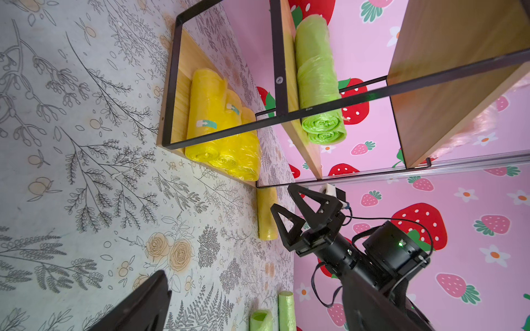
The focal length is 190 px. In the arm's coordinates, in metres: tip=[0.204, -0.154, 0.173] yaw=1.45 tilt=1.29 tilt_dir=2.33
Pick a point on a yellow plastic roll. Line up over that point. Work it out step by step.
Yellow plastic roll: pixel (265, 194)
Spot straight below the gripper: (84, 266)
Error right in the image ≈ 0.338 m
Error up in the image ≈ 0.133 m
Image right, in the arm's axes = (cos(yaw), sin(yaw)) = (cos(1.45), sin(1.45)) = (0.121, 0.993)
Image up, in the arm's axes = (-sin(yaw), cos(yaw)) = (-0.993, 0.121)
Move = error right × image right + error up × image up = 0.338 × (0.121, 0.993) + 0.133 × (-0.993, 0.121) = (-0.091, 0.352) m
Goal = tip + move = (0.204, -0.154) + (-0.091, 0.352) = (0.113, 0.198) m
Distance to move = √((-0.091)² + 0.352²) = 0.364 m
Lined up before moving (within 0.02 m)? 0.364 ≥ 0.02, so no
